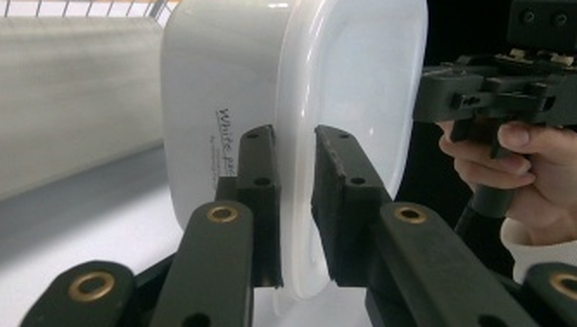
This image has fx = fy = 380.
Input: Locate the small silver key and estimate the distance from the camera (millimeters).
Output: I don't see a small silver key.
Input: What is the depth value of the spot at pixel (306, 54)? Reply in plain English.
Output: Relative to the camera, the spot at pixel (306, 54) sits at a depth of 108 mm.
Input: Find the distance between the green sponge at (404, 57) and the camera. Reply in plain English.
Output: I can't find the green sponge in this picture.
Input: Depth reading at the white container at (296, 90)? Reply in plain English.
Output: The camera is separated from the white container at (296, 90) by 109 mm.
